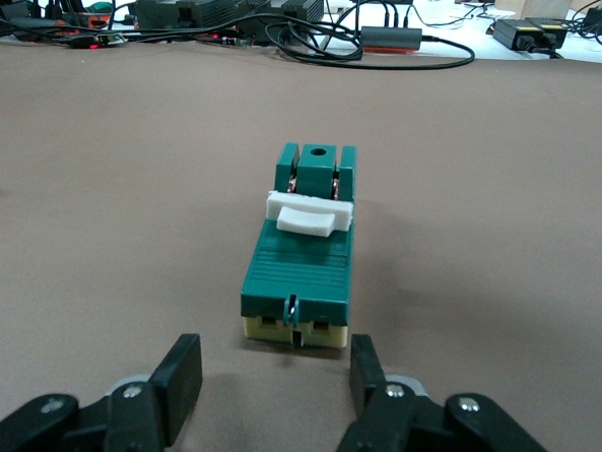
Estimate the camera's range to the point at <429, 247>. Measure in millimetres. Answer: 220 mm
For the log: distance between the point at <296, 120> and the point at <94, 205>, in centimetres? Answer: 19.4 cm
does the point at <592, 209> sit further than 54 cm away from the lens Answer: no
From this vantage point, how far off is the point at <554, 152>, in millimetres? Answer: 314 mm
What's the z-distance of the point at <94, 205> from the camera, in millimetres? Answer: 257 mm
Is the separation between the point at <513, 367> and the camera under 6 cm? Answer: no
